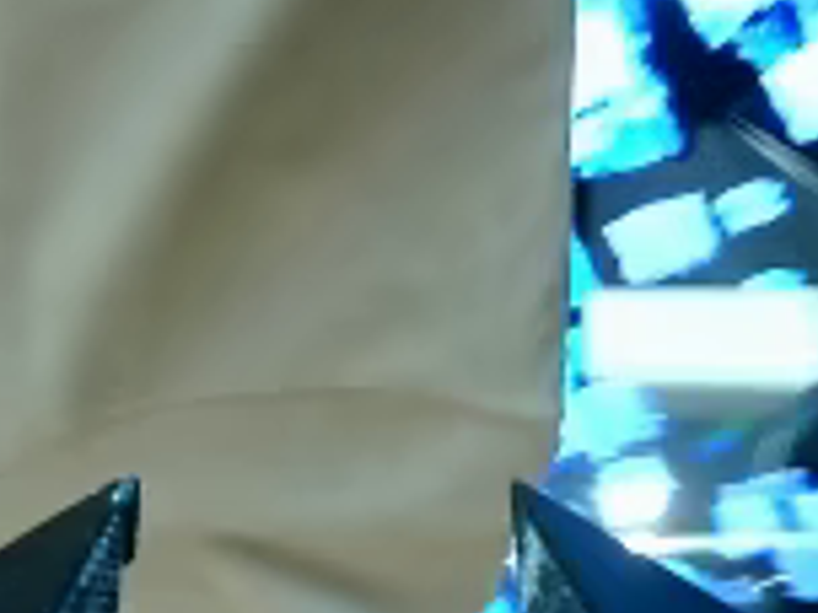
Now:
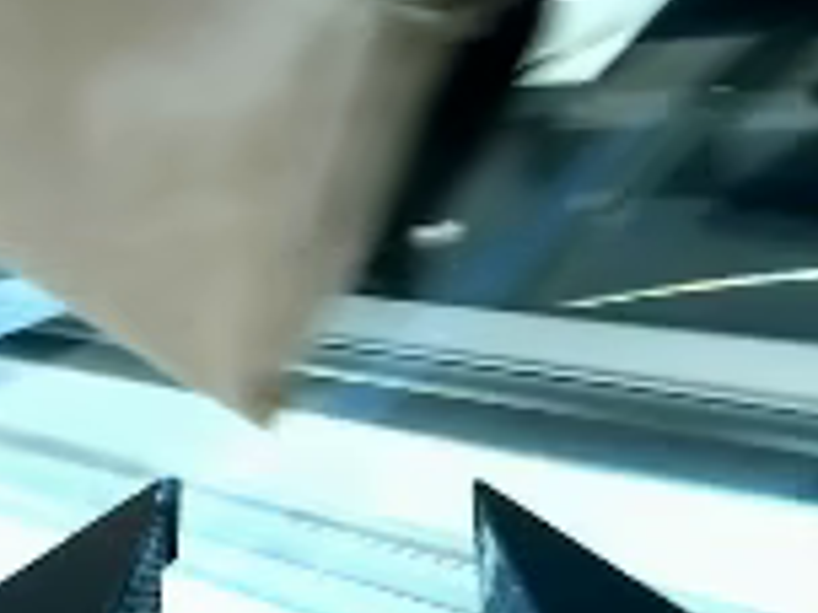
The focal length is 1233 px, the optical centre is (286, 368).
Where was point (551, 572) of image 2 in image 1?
on the gripper
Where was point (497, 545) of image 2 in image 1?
on the gripper
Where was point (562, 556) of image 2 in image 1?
on the gripper
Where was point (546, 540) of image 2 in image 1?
on the gripper
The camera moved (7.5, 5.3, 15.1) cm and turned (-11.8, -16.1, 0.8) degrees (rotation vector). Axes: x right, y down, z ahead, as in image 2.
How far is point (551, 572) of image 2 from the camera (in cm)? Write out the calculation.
Same point in image 1: it moves with the camera, so can't triangulate
Estimated depth ≈ 13.5 cm
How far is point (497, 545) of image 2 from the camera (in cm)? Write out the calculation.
Same point in image 1: it moves with the camera, so can't triangulate
Estimated depth ≈ 14.5 cm
